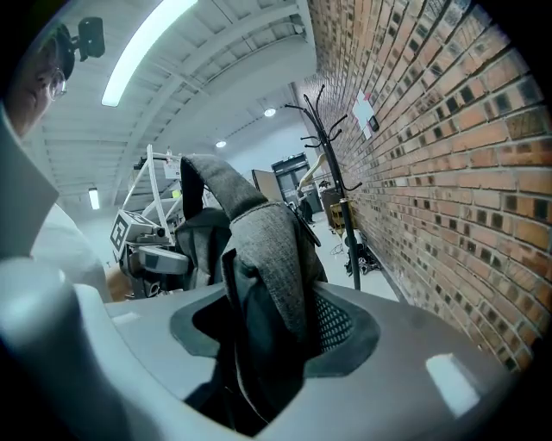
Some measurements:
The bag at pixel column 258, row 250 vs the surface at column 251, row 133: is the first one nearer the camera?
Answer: Yes.
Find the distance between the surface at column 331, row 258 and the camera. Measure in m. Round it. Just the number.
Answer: 2.0
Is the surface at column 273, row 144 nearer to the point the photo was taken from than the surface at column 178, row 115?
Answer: No.
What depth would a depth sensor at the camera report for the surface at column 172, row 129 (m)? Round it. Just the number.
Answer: 1.6
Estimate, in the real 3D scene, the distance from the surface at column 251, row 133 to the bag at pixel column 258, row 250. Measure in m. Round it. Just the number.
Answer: 7.0
